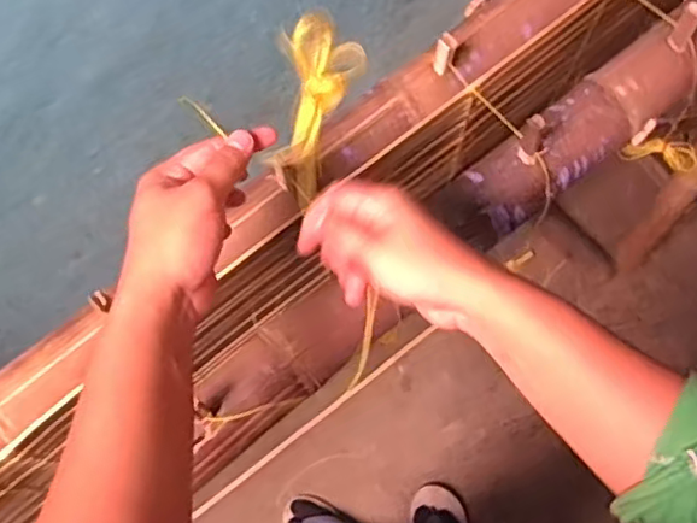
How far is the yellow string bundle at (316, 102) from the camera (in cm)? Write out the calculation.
Edge pixels: (307, 12), (307, 206)
Real size ≈ 13.0 cm
Apparent size = 206 − 12 = 194 px
Focal length ≈ 740 px
Distance from the camera = focal length × real size ÷ apparent size = 740 × 13.0 ÷ 194 = 49.6 cm
